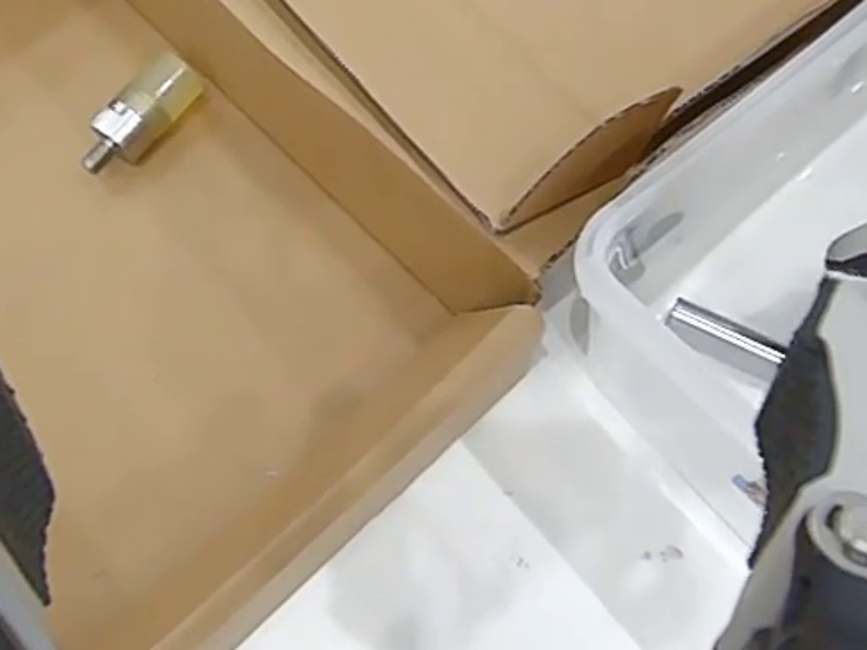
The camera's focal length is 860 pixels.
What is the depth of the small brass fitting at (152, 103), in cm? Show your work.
Physical size ~ 6.1 cm
Opposite edges: (86, 170), (190, 67)
Size in the image = sqrt((190 - 86)**2 + (170 - 67)**2) = 146 px
Depth = focal length * physical size / size in the image = 860 * 6.1 / 146 = 35.9 cm
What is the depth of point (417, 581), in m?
0.283
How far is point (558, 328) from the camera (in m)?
0.314
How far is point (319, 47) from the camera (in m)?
0.302
